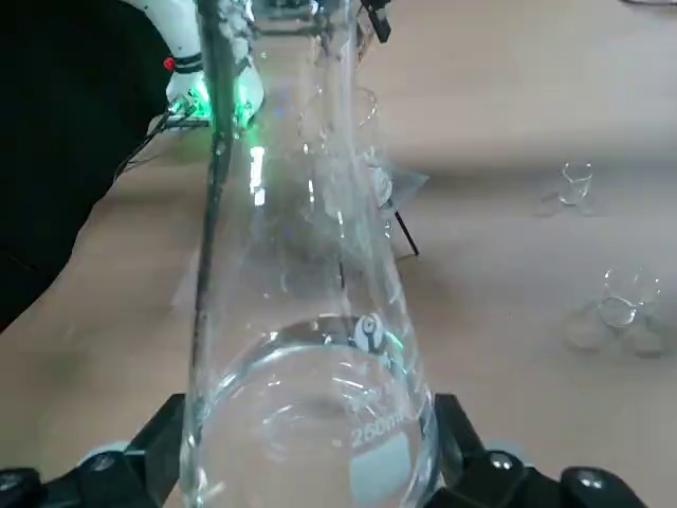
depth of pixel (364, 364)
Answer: 215 mm.
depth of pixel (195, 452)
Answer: 136 mm.
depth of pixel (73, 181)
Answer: 865 mm.
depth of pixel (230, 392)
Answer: 174 mm.
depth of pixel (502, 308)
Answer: 512 mm.
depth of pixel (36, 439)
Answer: 576 mm.
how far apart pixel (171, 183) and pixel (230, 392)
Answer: 806 mm.
